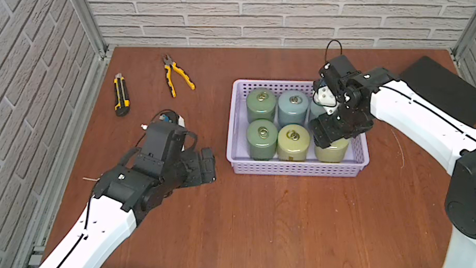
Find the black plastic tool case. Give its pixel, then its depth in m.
(451, 87), 1.071 m
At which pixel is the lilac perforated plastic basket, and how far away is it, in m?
(271, 133), 0.929 m
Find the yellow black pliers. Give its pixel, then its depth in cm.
(170, 65), 116.3 cm
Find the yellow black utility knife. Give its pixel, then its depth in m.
(122, 105), 1.068 m
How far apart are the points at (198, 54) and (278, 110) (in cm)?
36.8
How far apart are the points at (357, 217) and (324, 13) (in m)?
0.604
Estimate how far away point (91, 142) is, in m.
1.010
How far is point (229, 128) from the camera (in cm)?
94.3
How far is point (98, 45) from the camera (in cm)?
122.9
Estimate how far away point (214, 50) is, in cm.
124.0
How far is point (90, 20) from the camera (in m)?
1.152
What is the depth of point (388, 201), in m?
0.919
